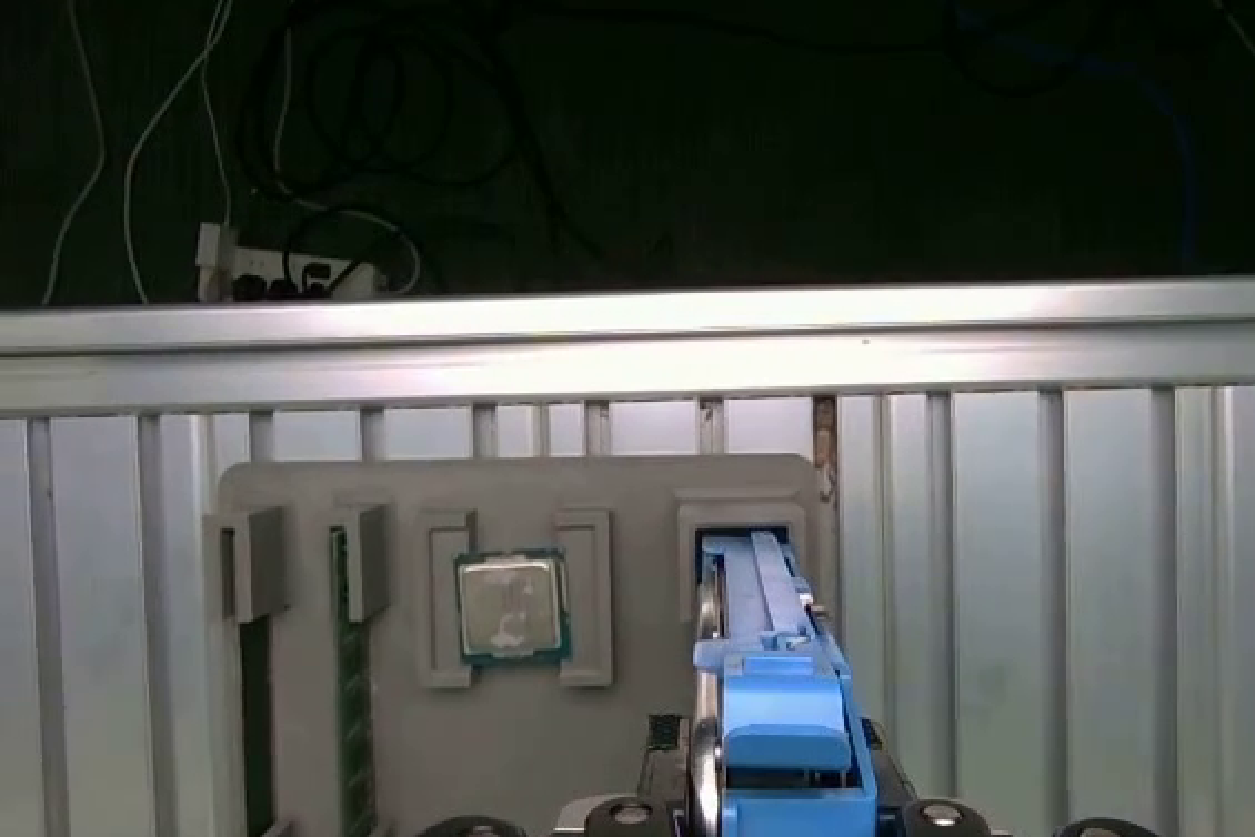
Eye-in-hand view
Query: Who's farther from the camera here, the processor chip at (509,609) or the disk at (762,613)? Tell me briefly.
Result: My answer is the processor chip.
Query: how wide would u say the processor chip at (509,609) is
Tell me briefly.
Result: Around 35 mm, I'd say.
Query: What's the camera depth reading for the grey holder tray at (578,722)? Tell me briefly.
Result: Its depth is about 303 mm.
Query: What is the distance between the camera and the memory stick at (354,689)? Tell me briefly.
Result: The memory stick at (354,689) sits about 287 mm away.
